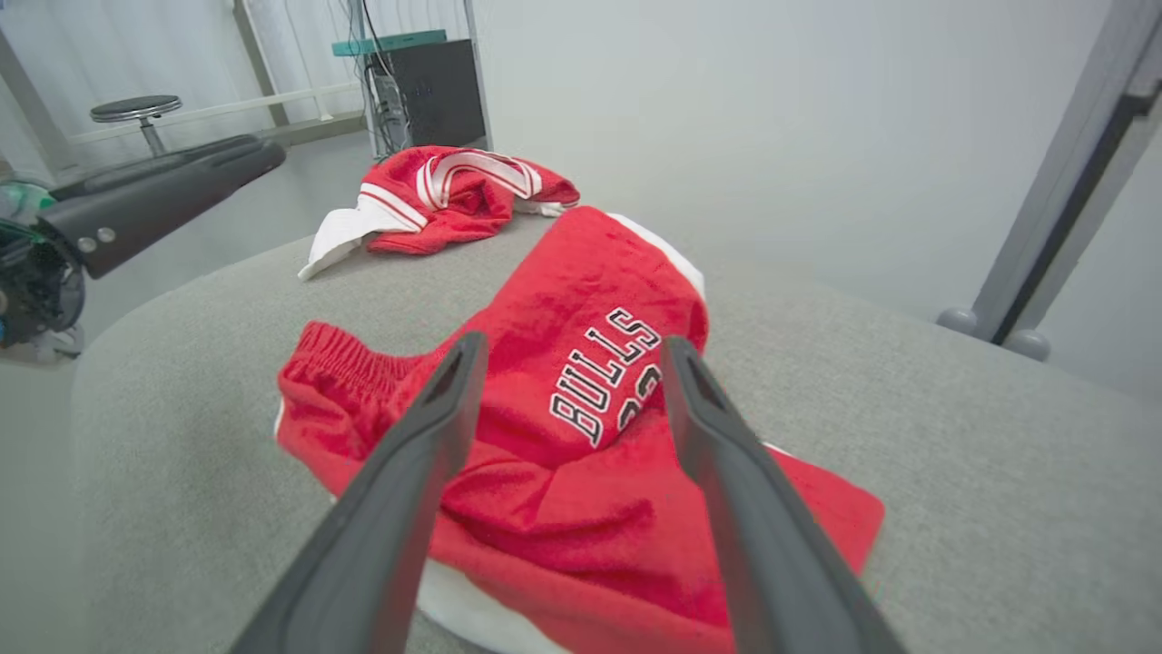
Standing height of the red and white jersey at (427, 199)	5.7 centimetres
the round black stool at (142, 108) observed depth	160.5 centimetres
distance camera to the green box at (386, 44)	167.4 centimetres
